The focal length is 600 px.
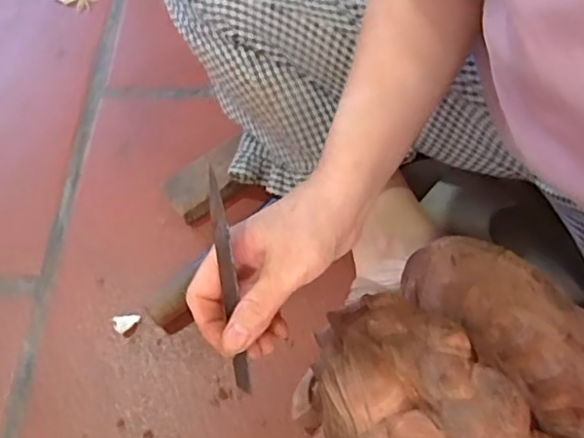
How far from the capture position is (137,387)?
0.579 m

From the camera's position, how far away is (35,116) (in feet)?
2.449

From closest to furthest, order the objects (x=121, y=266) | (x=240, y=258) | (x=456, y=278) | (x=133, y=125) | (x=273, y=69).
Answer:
(x=240, y=258) → (x=456, y=278) → (x=273, y=69) → (x=121, y=266) → (x=133, y=125)

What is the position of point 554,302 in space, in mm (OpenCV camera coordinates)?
(163, 52, 365)

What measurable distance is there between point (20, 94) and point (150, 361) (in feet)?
1.299

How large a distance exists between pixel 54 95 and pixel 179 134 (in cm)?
19.6

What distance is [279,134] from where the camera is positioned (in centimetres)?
56.8

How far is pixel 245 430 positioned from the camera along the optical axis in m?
0.556

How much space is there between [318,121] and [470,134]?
0.458 feet

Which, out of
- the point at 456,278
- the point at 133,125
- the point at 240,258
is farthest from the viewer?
the point at 133,125

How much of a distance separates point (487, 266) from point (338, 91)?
0.232 meters

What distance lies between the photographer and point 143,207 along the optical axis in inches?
25.79

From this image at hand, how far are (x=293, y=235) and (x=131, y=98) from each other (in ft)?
1.493

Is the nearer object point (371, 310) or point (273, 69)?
point (371, 310)

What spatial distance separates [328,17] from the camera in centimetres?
52.0

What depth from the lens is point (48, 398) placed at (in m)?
0.579

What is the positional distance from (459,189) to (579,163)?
30.0cm

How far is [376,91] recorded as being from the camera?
375 millimetres

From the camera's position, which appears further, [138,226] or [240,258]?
[138,226]

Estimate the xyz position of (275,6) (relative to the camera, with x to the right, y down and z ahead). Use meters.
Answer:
(-0.014, -0.188, 0.527)

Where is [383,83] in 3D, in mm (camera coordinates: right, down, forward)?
(58, -86, 377)

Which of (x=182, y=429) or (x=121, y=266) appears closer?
(x=182, y=429)

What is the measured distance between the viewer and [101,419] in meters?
0.568
